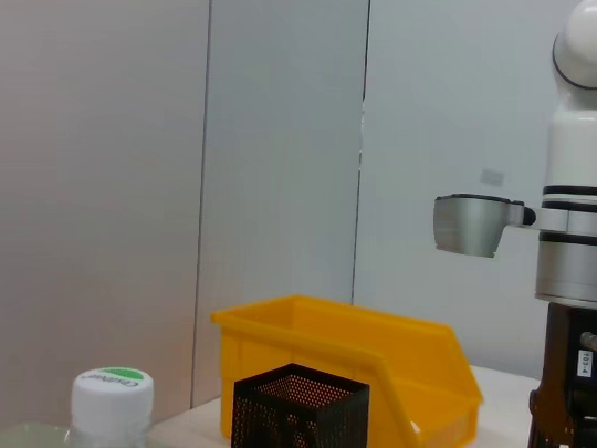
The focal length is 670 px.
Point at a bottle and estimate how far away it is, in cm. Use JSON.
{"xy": [111, 398], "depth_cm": 26.1}
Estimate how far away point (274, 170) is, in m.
0.834
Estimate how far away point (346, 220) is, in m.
1.036
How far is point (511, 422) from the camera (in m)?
0.734
